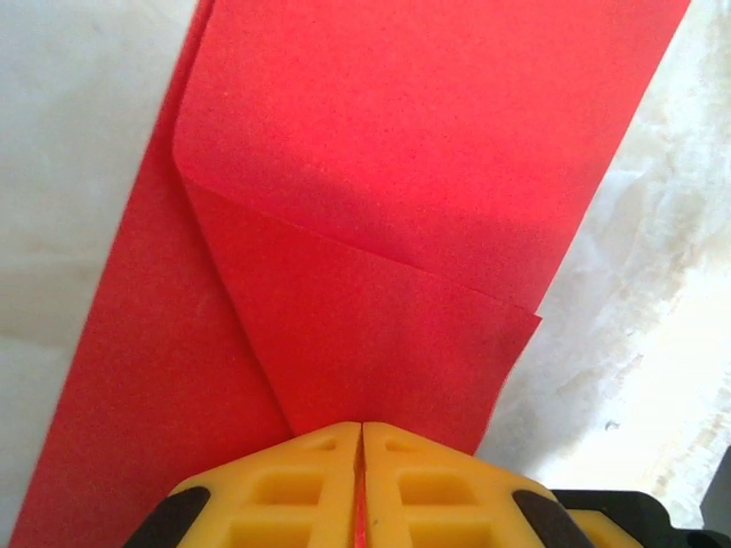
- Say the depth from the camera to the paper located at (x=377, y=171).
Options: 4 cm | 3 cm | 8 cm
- 8 cm
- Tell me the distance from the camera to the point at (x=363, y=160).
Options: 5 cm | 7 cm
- 7 cm
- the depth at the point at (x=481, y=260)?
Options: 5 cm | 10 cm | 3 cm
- 10 cm
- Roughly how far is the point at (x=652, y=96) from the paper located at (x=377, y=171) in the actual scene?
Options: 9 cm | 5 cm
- 9 cm
